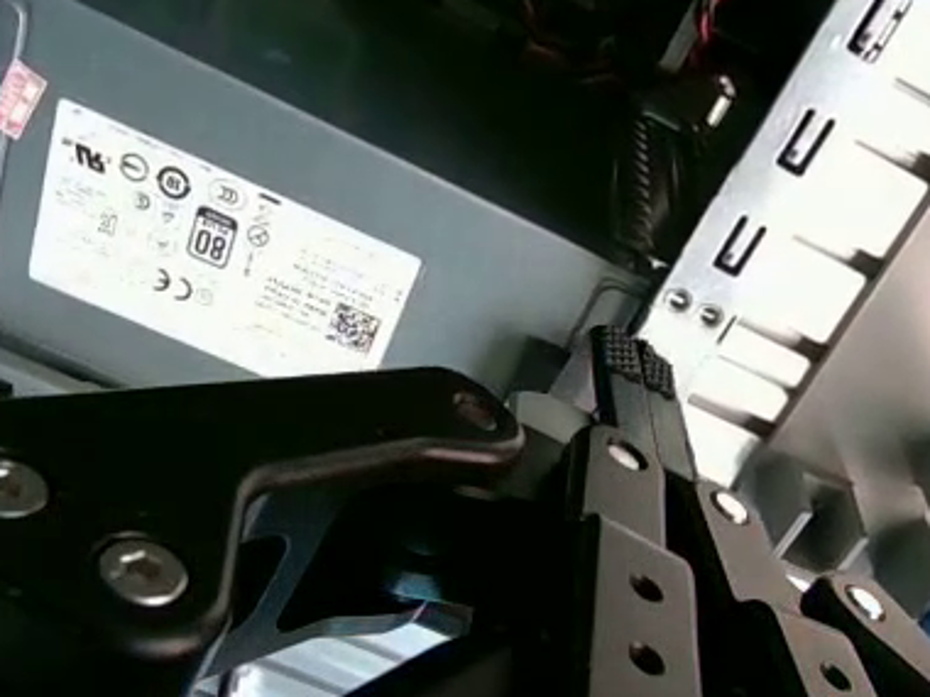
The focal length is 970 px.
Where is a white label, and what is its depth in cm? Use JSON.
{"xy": [155, 236], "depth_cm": 20.4}
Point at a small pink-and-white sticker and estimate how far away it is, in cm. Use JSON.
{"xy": [18, 94], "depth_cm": 18.9}
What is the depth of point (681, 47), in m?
0.18
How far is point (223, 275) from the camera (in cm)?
20.8
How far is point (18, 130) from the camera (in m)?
0.19
